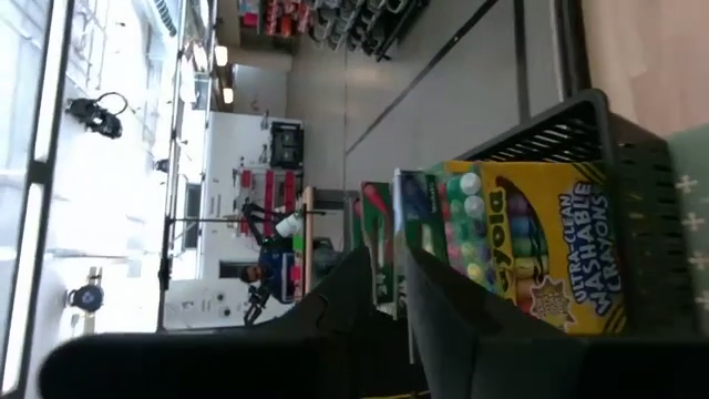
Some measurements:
Measure the gap from the fingertips to the crayon box at (x=374, y=195).

0.094 m

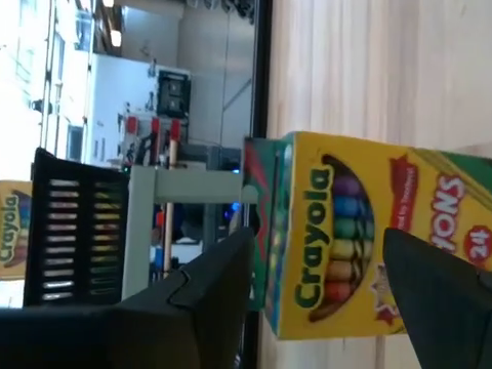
Measure the gap from the fingertips to the flat-lying yellow-and-green crayon box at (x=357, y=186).

0.027 m

